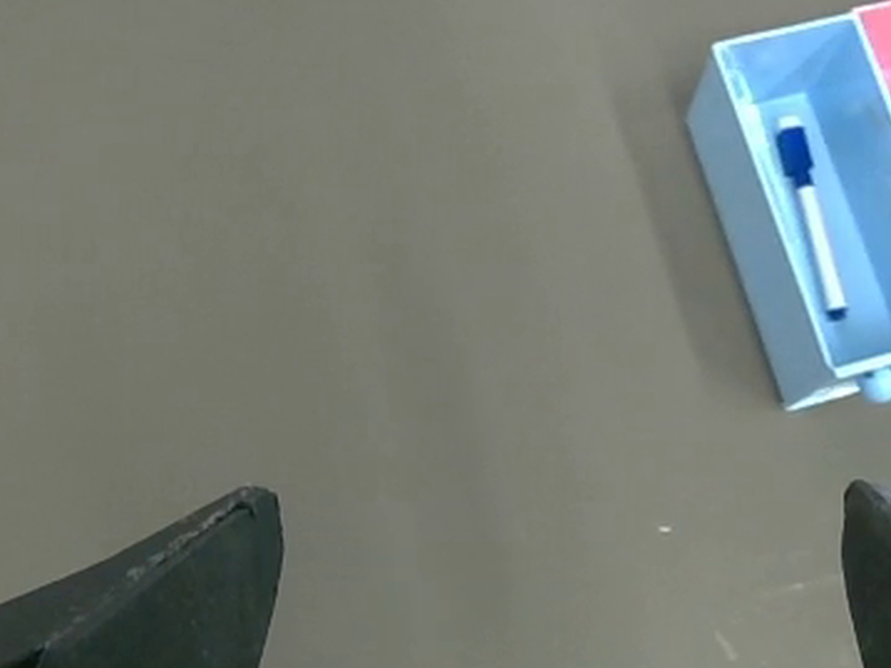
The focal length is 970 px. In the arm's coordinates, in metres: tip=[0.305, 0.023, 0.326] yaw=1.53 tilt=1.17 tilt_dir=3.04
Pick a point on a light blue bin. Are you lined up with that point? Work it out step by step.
Light blue bin: pixel (815, 73)
Where the gripper would land, going straight down: (480, 620)
Offset right in the image ≈ 0.167 m
Offset up in the image ≈ 0.275 m
Image right, in the arm's axes = (cos(yaw), sin(yaw)) = (cos(1.53), sin(1.53)) = (0.041, 0.999)
Image up, in the arm's axes = (-sin(yaw), cos(yaw)) = (-0.999, 0.041)
Move = offset right × image right + offset up × image up = 0.167 × (0.041, 0.999) + 0.275 × (-0.999, 0.041) = (-0.268, 0.178) m
Goal = tip + move = (0.305, 0.023) + (-0.268, 0.178) = (0.037, 0.201) m
Length of the move = √((-0.268)² + 0.178²) = 0.322 m
Lined up (within 0.02 m)? 0.322 ≥ 0.02, so no
